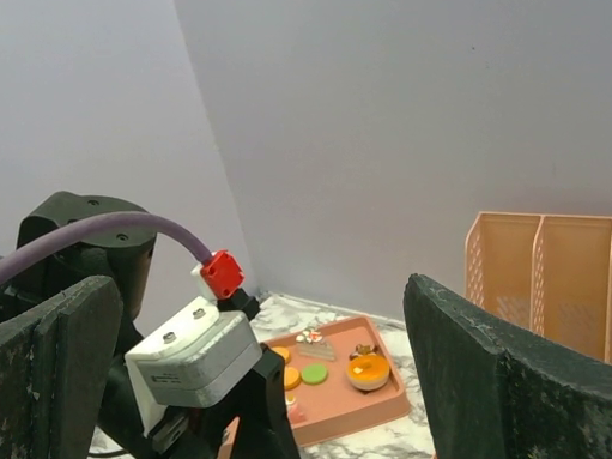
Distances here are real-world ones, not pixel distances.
Kindly provide the distance between the point at (531, 11) and the point at (401, 390).
54.4 cm
Which one is farther, camera-wise: the point at (401, 390) or the point at (605, 132)?
the point at (401, 390)
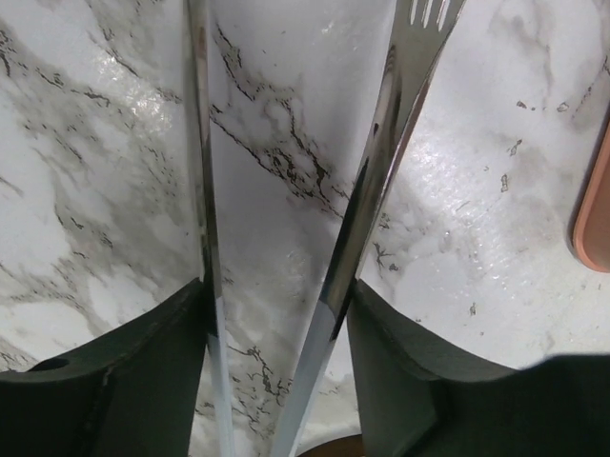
Kindly provide the distance between the point at (218, 216) and the point at (389, 176).
5.9 cm
Which one is farther, camera-wise: the point at (127, 62) or the point at (218, 216)?
the point at (218, 216)
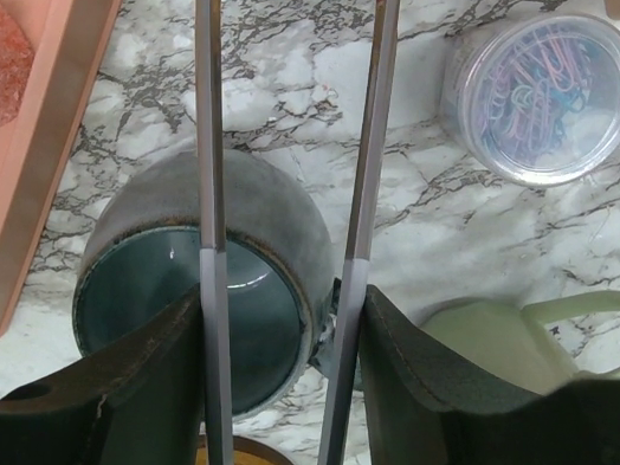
Kindly provide the distance between the point at (50, 123) and the point at (161, 219).
8.6 cm
Which one is farther, camera-wise: the point at (50, 123) or the point at (23, 357)?
the point at (23, 357)
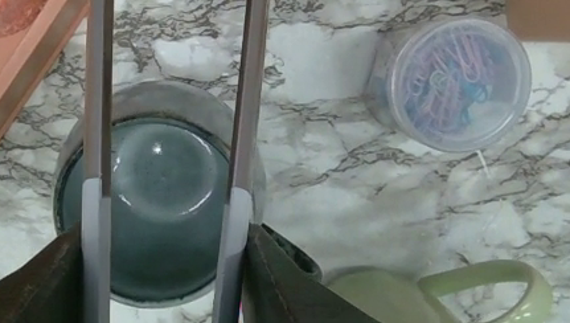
Kindly provide the distance between the point at (278, 201) and the point at (296, 88).
6.2 cm
Which one is farther, camera-wise: the point at (315, 305) or the point at (278, 201)?
the point at (278, 201)
